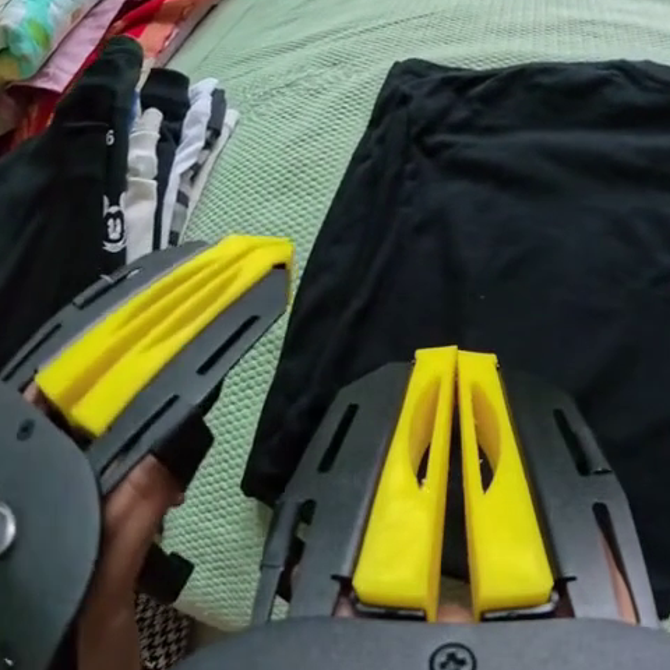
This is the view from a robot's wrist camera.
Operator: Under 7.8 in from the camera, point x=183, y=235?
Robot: nope
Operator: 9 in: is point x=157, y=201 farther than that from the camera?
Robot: yep
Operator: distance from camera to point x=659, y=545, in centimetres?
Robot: About 14.2 cm.
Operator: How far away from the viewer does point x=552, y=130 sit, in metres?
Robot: 0.245 m.
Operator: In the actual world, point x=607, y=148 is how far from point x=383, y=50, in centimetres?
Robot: Just about 27.2 cm.
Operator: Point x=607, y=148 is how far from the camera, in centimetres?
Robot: That's 22.1 cm.
